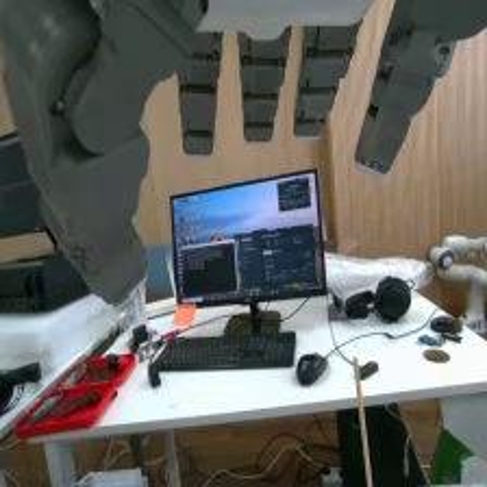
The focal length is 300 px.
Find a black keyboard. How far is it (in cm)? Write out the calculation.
Position in the image: (261, 351)
Opposite edges: (159, 357), (293, 350)
Size in the image = sqrt((293 - 159)^2 + (357 - 350)^2) = 134 px
Real size: about 43.2 cm
Distance from the camera = focal length * real size / size in the image = 300 * 43.2 / 134 = 96.7 cm
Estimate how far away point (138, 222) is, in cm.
286.9
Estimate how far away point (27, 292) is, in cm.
108.4
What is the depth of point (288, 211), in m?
1.023
